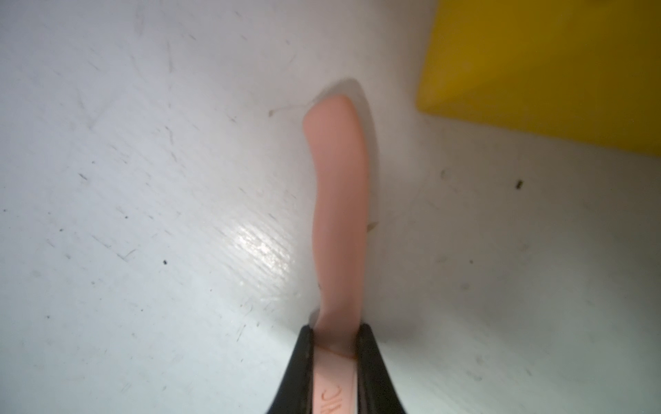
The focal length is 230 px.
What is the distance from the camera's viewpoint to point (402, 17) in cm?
6.4

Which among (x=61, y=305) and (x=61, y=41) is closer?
(x=61, y=41)

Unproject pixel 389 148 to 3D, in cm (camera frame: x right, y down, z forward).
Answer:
(1.8, -1.7, 7.2)

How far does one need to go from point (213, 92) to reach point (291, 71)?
26mm

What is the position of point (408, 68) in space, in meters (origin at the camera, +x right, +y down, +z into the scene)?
(0.022, -0.038, 0.067)

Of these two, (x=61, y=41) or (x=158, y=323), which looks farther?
(x=158, y=323)

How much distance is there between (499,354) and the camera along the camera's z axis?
0.283ft

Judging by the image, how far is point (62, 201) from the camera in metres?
0.086

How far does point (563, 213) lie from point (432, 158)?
4.5cm

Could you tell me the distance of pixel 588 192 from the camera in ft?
0.234

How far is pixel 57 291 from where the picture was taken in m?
0.097

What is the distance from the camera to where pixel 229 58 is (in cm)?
7.0

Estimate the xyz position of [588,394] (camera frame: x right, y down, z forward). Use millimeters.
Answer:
(98, 66, 88)

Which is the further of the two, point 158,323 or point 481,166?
point 158,323

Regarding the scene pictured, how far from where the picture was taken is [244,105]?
7.3cm

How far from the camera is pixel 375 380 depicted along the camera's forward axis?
2.62 inches

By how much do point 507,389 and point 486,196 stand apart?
7.3cm

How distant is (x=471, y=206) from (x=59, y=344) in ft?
0.584

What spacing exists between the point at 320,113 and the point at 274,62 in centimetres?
2.0

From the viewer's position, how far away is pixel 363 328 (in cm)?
8.7

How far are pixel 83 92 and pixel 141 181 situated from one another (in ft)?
0.101
